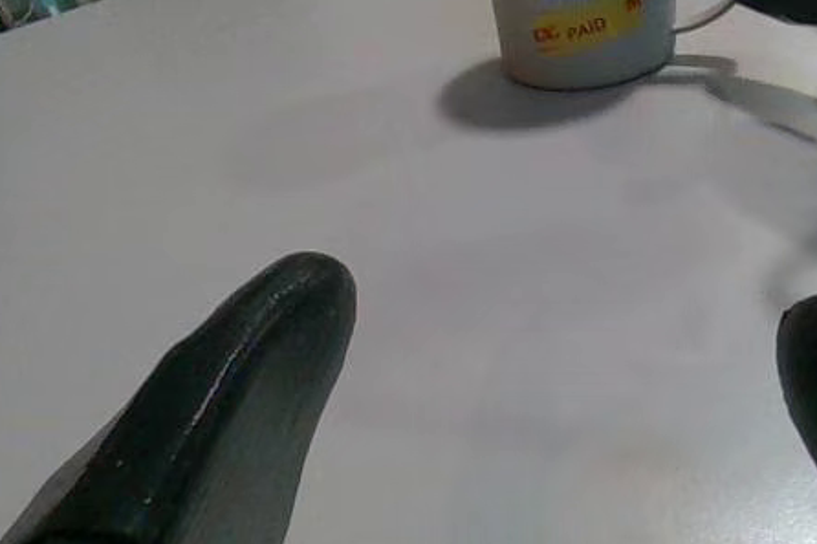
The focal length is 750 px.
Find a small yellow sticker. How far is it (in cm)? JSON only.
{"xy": [566, 32], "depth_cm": 29.3}
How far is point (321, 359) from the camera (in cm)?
9.4
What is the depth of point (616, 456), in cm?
15.9
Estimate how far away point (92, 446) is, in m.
0.065
